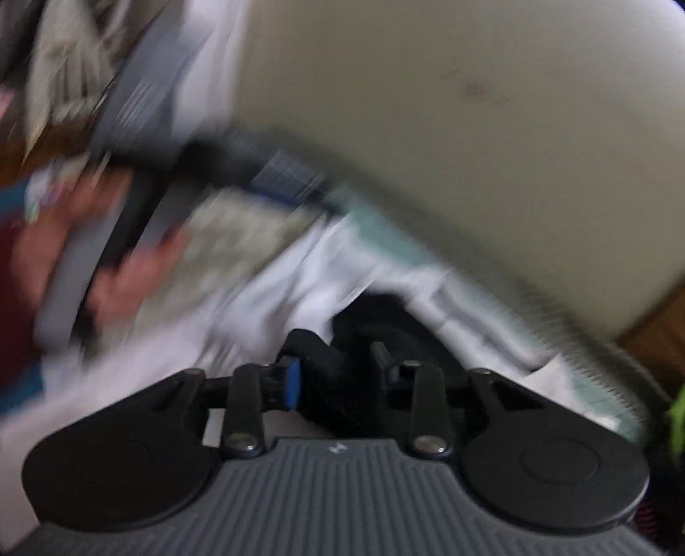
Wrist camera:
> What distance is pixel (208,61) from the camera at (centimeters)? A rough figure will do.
54 cm
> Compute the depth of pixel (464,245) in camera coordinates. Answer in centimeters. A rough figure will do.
43 cm
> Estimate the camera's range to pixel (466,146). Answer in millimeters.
378 mm
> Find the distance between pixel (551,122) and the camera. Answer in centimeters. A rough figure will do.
28 cm
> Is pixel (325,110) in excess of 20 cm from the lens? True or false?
true
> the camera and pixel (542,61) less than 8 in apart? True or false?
false
